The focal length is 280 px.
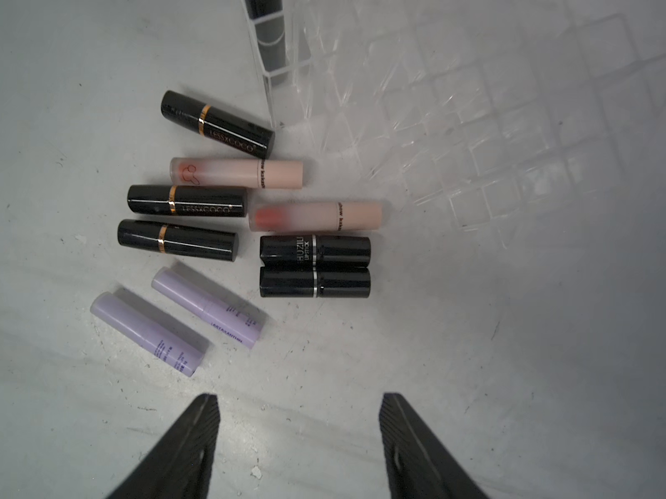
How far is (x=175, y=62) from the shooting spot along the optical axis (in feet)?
0.650

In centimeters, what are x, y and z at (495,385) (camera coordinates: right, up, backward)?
(11.9, -9.5, -22.5)

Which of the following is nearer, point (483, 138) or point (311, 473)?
point (311, 473)

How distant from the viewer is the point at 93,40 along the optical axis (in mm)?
190

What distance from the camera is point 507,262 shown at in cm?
23.0

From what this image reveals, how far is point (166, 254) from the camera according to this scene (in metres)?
0.194

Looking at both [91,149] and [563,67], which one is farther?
[563,67]

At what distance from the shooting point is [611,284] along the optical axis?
241 mm

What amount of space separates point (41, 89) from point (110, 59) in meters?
0.056

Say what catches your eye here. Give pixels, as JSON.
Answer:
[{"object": "clear organizer", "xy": [473, 142]}]

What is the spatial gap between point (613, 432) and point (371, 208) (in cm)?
24.1

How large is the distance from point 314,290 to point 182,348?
0.098 metres

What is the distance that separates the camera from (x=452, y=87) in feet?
0.746

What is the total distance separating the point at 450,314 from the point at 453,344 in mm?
21

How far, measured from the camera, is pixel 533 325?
0.757 ft

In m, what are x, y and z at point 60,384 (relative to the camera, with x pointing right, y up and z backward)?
(-0.197, -0.092, -0.179)

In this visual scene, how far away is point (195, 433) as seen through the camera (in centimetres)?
7.3
